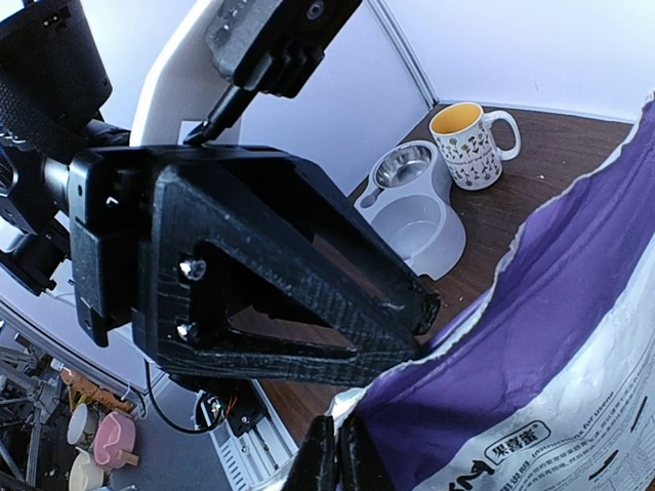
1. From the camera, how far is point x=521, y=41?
492 millimetres
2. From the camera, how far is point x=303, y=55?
99 millimetres
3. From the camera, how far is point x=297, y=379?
92 millimetres
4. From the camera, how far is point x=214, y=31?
87 millimetres
